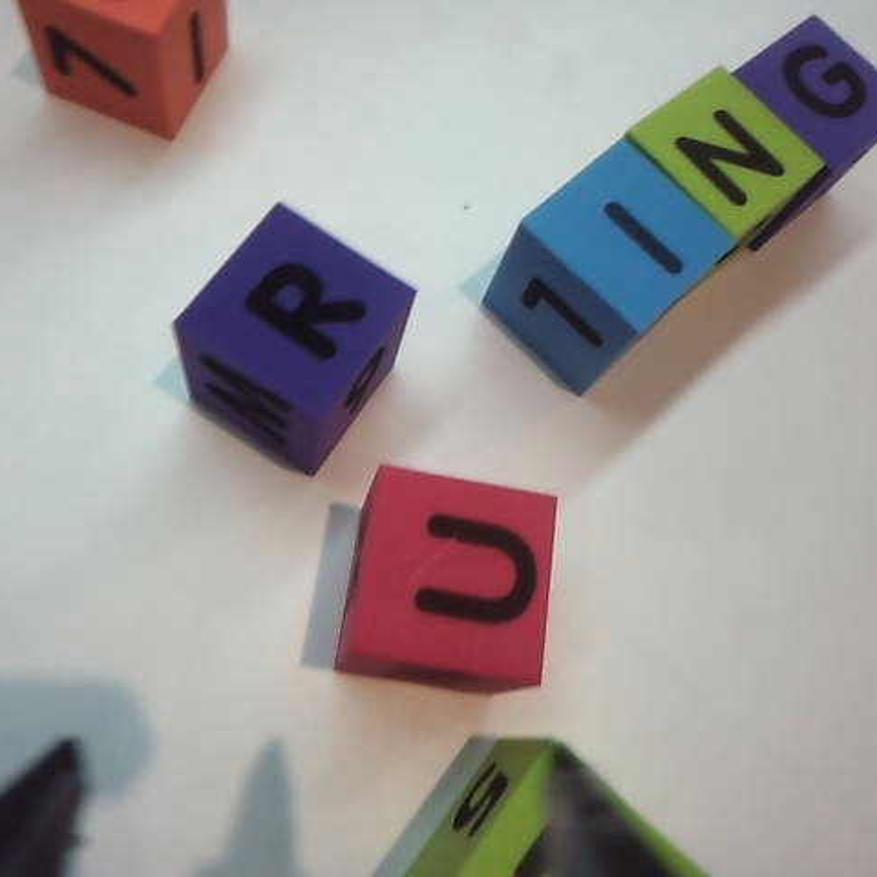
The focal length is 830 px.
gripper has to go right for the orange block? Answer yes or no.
no
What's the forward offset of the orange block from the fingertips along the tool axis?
235 millimetres ahead.
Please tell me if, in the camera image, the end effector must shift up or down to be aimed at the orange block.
Needs to go up.
